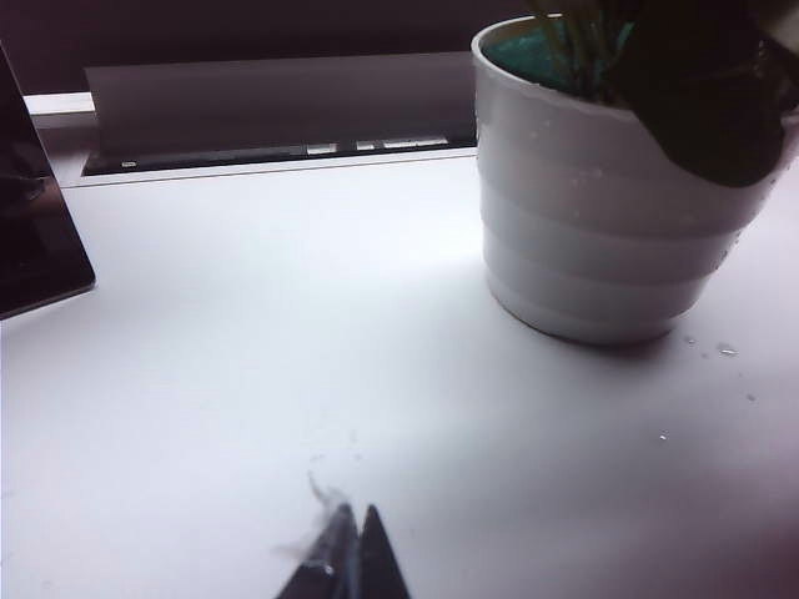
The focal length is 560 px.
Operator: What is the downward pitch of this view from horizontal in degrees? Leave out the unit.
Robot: 38
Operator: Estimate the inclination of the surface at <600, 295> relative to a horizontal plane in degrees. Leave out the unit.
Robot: 80
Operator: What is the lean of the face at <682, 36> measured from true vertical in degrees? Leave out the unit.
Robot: 29
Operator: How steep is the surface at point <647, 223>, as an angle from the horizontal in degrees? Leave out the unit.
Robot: 78
